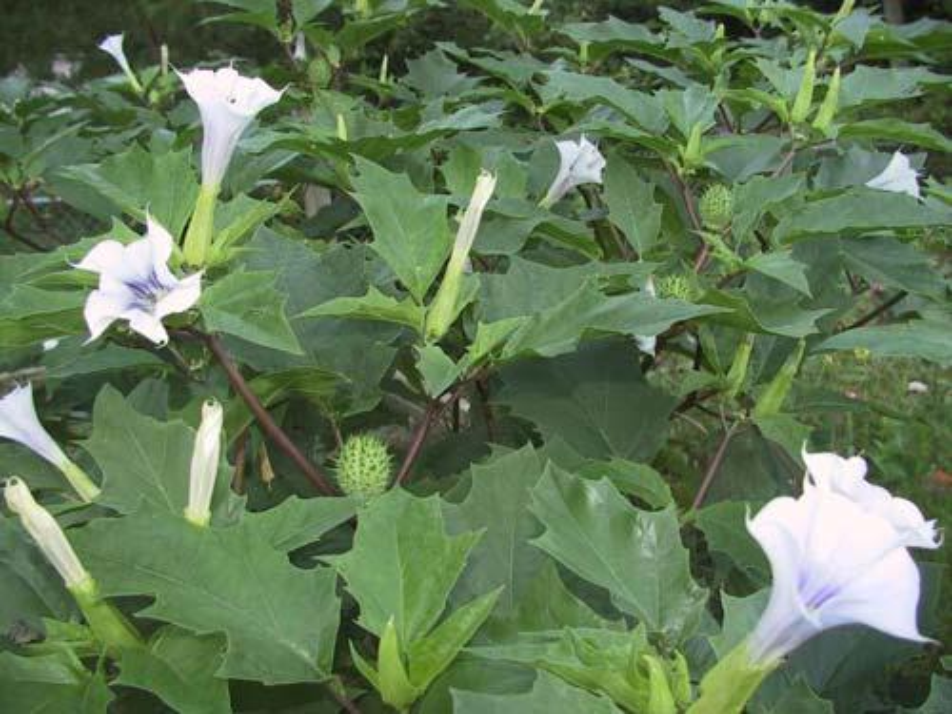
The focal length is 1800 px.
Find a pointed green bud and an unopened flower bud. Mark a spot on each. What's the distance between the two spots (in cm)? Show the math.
Pointed green bud: pixel (457, 261), depth ≈ 81.5 cm
Unopened flower bud: pixel (204, 463), depth ≈ 70.9 cm
Difference in the image plane ≈ 13.1 cm
Depth difference = 81.5 - 70.9 = 10.6 cm
Straight-line distance = √(difference in the image plane² + depth difference²) = √(13.1² + 10.6²) = 16.9 cm
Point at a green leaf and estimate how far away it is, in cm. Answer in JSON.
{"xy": [221, 591], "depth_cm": 68.9}
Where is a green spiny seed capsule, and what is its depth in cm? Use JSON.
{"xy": [364, 467], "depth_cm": 82.1}
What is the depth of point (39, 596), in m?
0.754
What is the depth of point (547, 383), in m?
0.910
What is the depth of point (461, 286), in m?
0.828
